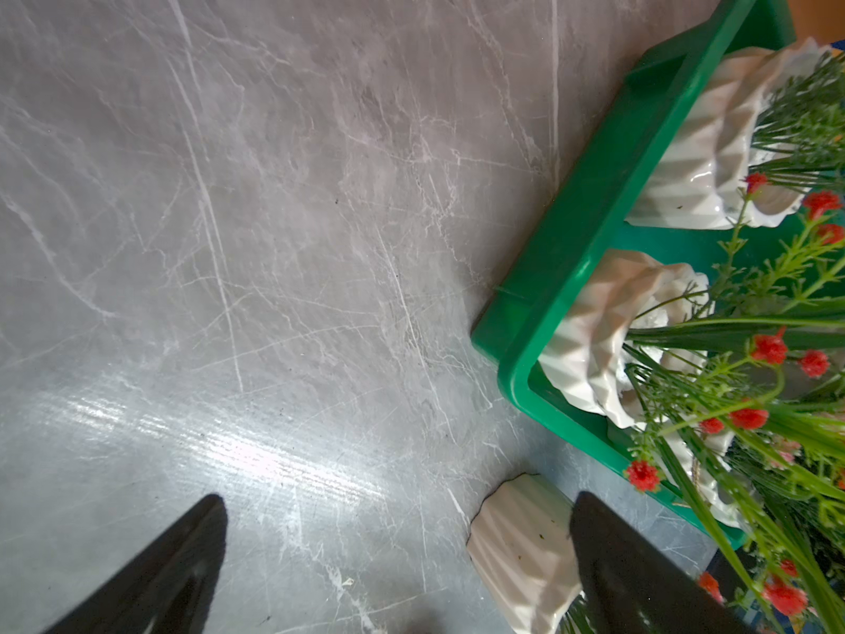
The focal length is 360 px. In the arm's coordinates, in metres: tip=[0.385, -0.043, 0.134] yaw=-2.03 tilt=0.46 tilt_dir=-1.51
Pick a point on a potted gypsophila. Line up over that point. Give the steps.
Potted gypsophila: pixel (804, 115)
Where the gripper would land: (318, 356)
Offset right in the image ≈ 0.193 m
Offset up in the image ≈ 0.110 m
Image right, in the arm's axes = (cos(yaw), sin(yaw)) = (cos(-2.03), sin(-2.03)) = (-0.443, -0.896)
Image up, in the arm's axes = (-sin(yaw), cos(yaw)) = (0.896, -0.443)
Move = offset right × image right + offset up × image up = 0.193 × (-0.443, -0.896) + 0.110 × (0.896, -0.443) = (0.013, -0.222) m
New position = tip + move = (0.385, -0.043) + (0.013, -0.222) = (0.398, -0.265) m
Distance to move = √(0.013² + (-0.222)²) = 0.222 m
Lined up to begin with (within 0.02 m)? 0.222 ≥ 0.02, so no
